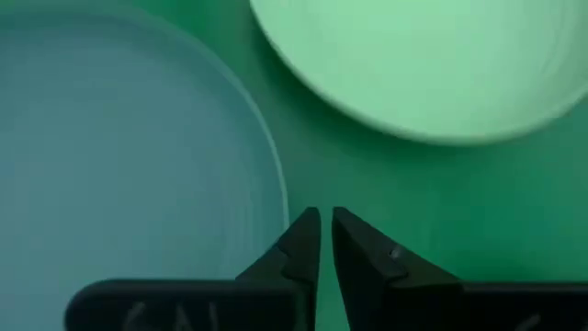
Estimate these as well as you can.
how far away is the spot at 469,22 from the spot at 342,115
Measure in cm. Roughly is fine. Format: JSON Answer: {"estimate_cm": 11}
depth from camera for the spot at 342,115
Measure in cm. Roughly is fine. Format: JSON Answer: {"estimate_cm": 20}
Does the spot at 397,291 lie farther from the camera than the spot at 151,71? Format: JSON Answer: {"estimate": false}
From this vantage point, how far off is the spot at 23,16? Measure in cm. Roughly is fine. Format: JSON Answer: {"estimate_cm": 20}
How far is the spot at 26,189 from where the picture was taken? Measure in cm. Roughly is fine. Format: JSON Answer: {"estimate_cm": 18}
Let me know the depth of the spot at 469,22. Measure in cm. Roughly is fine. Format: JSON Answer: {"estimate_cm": 21}
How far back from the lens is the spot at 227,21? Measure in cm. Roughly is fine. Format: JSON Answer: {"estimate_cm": 21}
